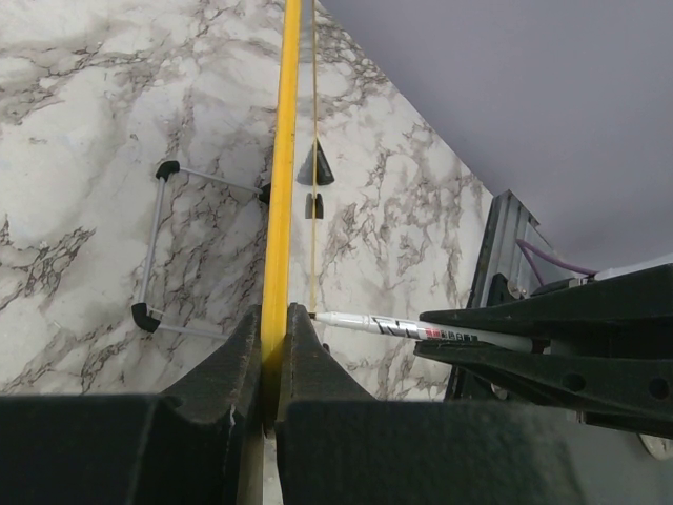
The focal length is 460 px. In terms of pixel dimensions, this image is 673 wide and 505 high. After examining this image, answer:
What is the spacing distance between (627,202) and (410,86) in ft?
1.32

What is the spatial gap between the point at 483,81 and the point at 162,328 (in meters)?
0.63

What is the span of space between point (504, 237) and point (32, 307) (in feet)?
2.21

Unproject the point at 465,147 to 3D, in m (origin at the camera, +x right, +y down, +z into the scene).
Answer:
(0.223, -0.183, 0.818)

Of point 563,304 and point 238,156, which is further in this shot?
point 238,156

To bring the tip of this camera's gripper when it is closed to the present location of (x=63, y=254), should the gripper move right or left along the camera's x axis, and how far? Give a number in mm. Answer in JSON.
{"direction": "left", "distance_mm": 177}

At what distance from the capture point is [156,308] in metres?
0.34

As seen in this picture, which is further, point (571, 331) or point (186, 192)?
point (186, 192)

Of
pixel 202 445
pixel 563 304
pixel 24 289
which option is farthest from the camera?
pixel 24 289

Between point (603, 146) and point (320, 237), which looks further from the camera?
point (603, 146)

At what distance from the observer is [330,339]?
0.44 meters

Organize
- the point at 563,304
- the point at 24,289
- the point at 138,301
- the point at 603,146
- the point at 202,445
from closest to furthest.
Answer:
1. the point at 202,445
2. the point at 563,304
3. the point at 24,289
4. the point at 138,301
5. the point at 603,146

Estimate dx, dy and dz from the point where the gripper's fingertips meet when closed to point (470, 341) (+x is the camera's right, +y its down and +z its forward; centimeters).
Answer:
(9.1, 2.8, 10.3)

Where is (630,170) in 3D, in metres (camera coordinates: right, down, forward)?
(0.459, -0.128, 0.748)

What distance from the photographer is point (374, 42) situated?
75.7 cm

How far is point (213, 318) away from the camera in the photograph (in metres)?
0.37

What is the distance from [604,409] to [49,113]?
418 millimetres

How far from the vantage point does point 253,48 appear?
21.83 inches

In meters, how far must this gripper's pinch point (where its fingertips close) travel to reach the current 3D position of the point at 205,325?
0.23

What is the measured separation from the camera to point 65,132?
1.149ft

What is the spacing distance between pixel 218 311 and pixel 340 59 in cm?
46.3

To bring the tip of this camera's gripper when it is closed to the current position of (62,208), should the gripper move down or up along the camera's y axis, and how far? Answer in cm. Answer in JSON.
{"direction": "up", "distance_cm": 5.3}

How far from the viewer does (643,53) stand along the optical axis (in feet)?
2.12

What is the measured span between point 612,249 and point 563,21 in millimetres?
408

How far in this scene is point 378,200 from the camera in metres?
0.59

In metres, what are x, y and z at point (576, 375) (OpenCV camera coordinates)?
(0.106, 0.054, 0.209)

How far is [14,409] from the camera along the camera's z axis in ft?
0.10
